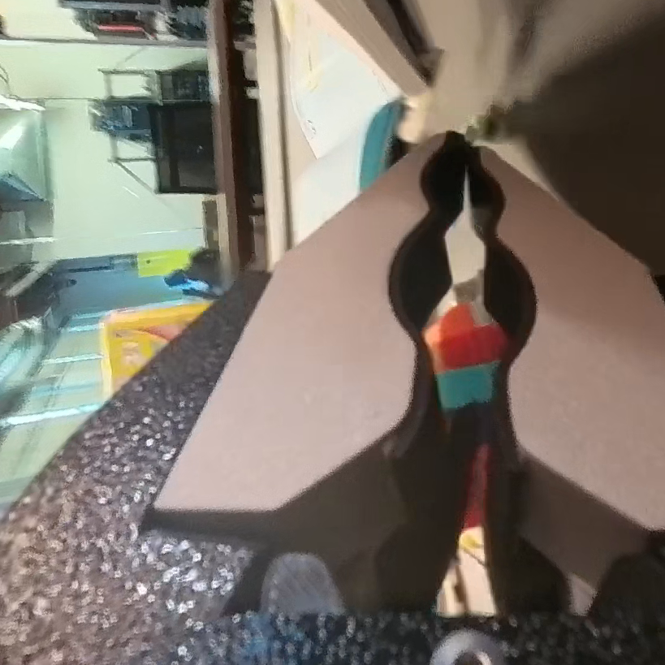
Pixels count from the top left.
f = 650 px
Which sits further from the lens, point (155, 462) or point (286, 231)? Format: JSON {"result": "point (286, 231)"}
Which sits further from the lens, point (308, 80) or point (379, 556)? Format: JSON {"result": "point (308, 80)"}
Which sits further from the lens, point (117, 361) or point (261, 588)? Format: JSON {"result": "point (117, 361)"}
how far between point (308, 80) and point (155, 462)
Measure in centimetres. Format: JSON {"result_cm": 28.8}
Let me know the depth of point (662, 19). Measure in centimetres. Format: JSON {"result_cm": 8.7}
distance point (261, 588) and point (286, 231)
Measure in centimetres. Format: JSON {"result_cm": 50.5}
